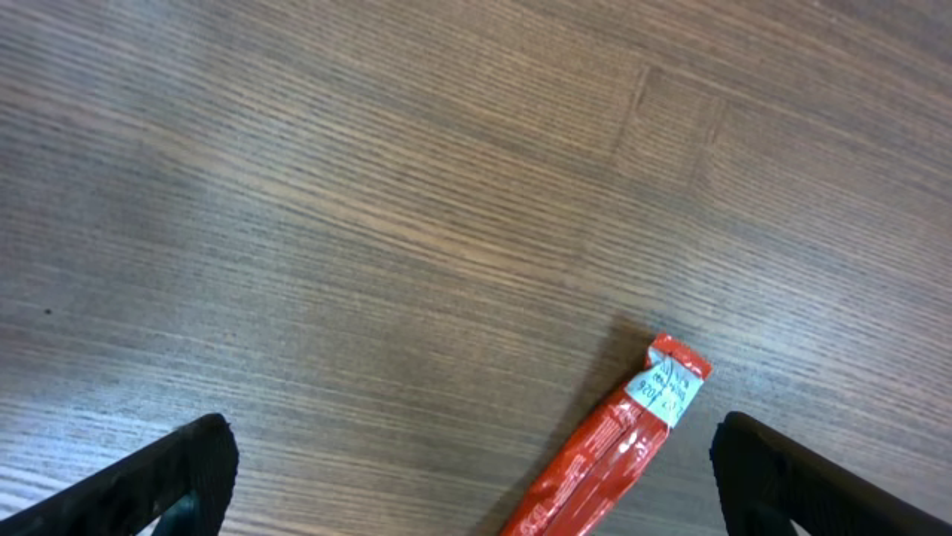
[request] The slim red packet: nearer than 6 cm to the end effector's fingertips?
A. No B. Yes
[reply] A
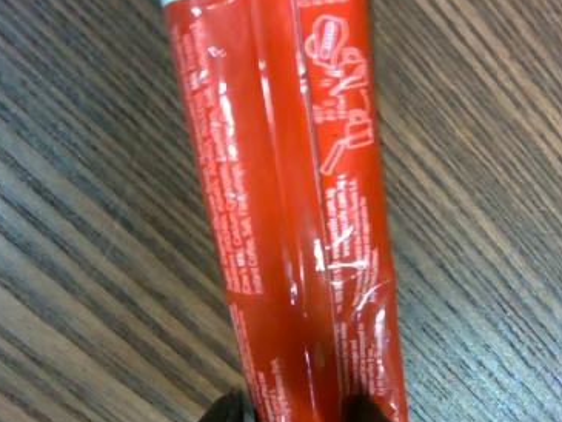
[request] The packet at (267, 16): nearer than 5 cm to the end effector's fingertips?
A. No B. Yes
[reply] A
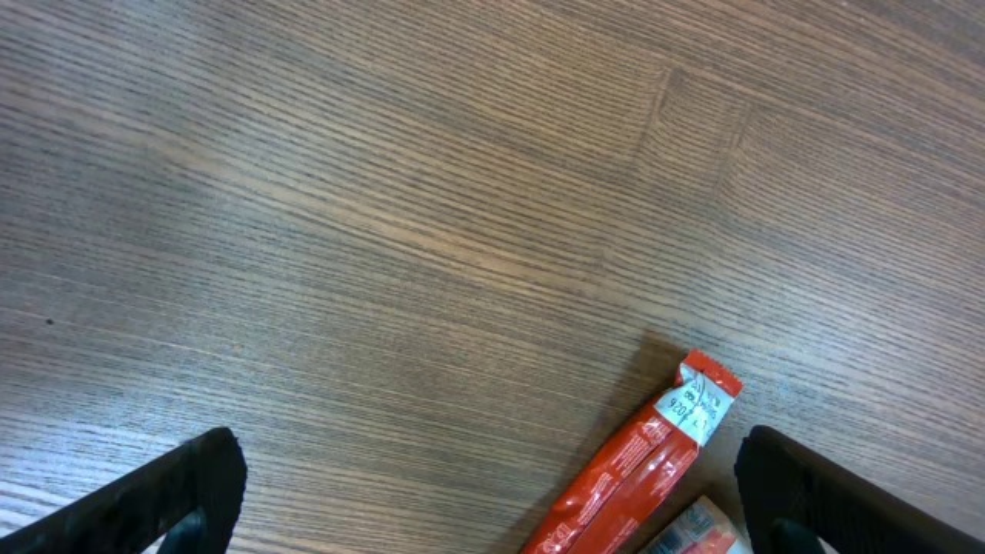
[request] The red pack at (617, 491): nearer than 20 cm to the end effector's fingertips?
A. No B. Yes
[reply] B
